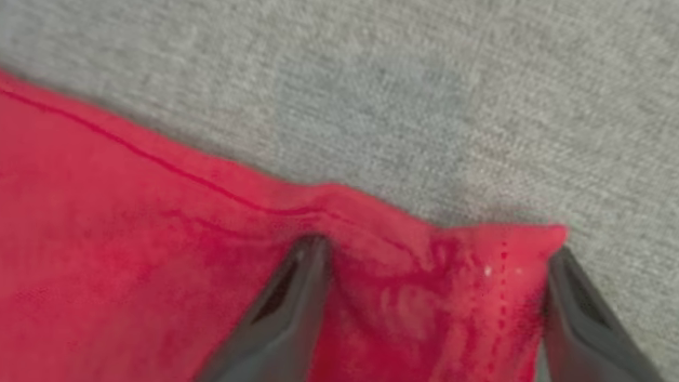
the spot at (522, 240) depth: 0.089 m
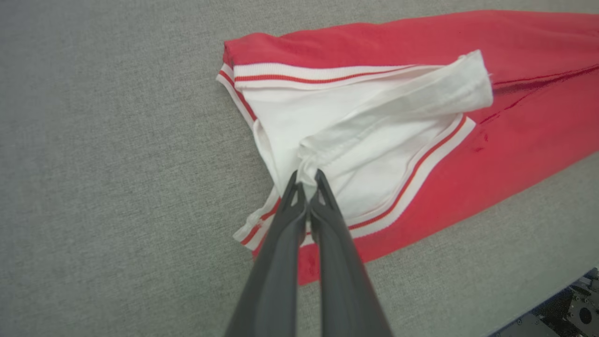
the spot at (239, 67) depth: 0.151 m
